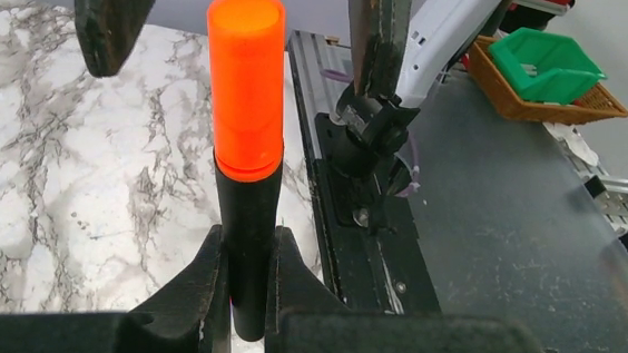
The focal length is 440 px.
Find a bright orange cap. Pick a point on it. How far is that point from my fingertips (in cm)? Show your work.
Where the fingertips would meet: at (255, 236), depth: about 14.9 cm
Bright orange cap: at (245, 22), depth: about 8.0 cm
Ahead = object depth - fingertip depth = 8.0 - 14.9 = -6.9 cm
Right of the fingertips: about 0.1 cm
Down from the fingertips: about -4.8 cm
Total distance = sqrt(ahead^2 + right^2 + down^2) = sqrt((-6.9)^2 + 0.1^2 + (-4.8)^2) = 8.4 cm
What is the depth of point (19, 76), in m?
0.552
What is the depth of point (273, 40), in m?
0.082
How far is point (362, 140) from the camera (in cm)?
51.9
